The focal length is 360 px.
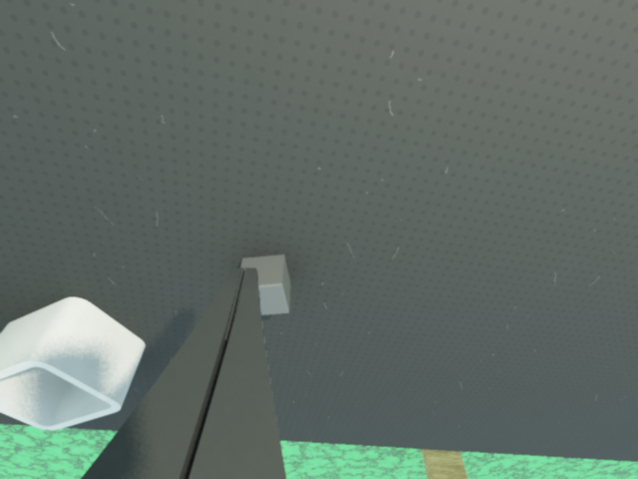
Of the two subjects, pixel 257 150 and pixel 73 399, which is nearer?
pixel 257 150

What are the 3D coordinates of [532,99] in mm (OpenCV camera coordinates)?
(126, -82, 214)

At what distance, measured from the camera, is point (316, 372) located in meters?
0.402

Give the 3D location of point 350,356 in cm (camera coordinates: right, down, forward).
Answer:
(3.3, 12.3, 38.3)

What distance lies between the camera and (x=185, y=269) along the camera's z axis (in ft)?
0.974

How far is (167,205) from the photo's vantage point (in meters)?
0.256

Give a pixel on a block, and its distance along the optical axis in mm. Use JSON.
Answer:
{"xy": [271, 282], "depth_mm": 264}

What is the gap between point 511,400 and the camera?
17.85 inches

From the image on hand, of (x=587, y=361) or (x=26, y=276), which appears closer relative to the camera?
(x=26, y=276)

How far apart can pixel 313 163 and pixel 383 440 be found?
1.481ft

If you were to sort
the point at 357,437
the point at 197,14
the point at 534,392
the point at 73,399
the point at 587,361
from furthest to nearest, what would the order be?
the point at 357,437 > the point at 534,392 > the point at 587,361 > the point at 73,399 > the point at 197,14

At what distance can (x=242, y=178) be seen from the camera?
0.244 meters

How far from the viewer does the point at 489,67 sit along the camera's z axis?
0.203m

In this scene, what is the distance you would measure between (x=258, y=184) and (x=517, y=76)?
168 mm

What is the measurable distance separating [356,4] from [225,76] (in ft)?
0.256

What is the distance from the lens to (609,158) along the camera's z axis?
0.789 ft

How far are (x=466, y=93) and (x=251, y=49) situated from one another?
123mm

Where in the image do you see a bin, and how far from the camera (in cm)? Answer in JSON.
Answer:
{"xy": [72, 355], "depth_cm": 28.9}

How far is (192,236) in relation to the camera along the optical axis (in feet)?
0.900
